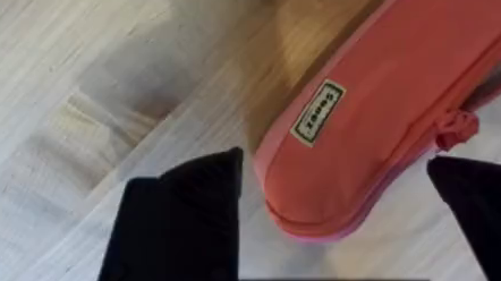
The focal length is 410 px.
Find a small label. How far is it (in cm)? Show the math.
Position in the image: (308, 126)
Endpoints: (300, 140), (335, 83)
Size in pixels = √((335 - 300)² + (140 - 83)²) = 67 px
Actual size ≈ 3.6 cm
Distance from the camera = focal length · actual size / size in pixels = 410 · 3.6 / 67 = 22.0 cm
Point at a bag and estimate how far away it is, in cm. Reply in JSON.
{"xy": [376, 128], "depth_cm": 19.2}
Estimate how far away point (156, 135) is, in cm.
24.9
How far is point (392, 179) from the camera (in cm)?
20.1
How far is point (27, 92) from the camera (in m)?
0.225
